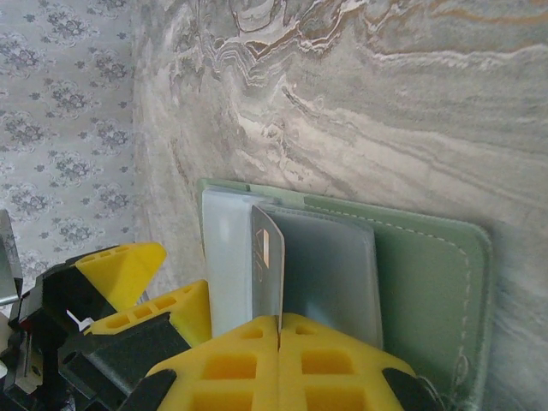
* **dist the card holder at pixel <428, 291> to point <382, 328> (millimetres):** 19
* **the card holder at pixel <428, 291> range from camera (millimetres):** 71
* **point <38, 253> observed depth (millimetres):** 572
